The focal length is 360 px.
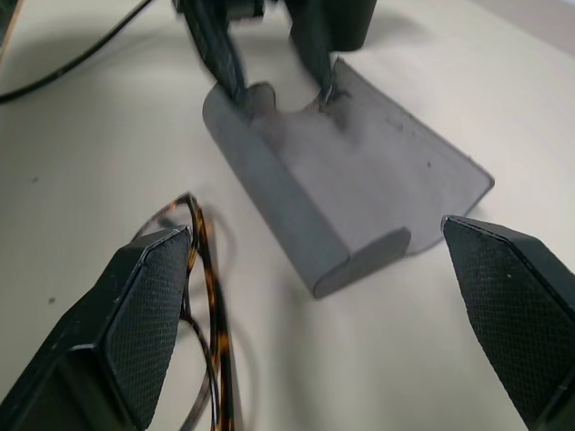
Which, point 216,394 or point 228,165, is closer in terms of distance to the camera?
point 216,394

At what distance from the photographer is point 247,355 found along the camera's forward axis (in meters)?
0.155

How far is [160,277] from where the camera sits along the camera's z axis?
0.078 metres

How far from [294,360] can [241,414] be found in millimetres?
30

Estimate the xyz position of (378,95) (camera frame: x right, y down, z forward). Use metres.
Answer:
(0.068, -0.091, 0.271)

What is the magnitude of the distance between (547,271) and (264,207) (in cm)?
13.9

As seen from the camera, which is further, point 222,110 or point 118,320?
point 222,110

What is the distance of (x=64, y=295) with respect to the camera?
165mm

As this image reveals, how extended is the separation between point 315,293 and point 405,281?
53mm

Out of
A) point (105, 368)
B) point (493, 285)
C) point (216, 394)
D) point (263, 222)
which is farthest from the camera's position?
point (263, 222)

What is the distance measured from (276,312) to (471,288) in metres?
0.101

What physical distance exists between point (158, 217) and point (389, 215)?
0.137 m

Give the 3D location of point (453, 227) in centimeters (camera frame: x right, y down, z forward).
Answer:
(4.6, 0.3, 9.9)

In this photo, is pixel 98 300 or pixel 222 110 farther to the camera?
pixel 222 110

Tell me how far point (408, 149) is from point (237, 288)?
0.497 ft

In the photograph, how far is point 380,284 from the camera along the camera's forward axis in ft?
0.613

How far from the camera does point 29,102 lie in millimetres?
260

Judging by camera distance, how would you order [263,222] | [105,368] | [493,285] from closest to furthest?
[105,368]
[493,285]
[263,222]

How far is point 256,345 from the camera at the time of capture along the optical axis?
159mm

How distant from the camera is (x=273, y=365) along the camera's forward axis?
0.504ft

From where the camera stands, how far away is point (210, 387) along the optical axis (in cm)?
14.5

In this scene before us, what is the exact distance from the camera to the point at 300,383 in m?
0.150

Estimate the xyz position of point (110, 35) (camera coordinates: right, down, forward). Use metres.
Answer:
(-0.163, -0.166, 0.324)
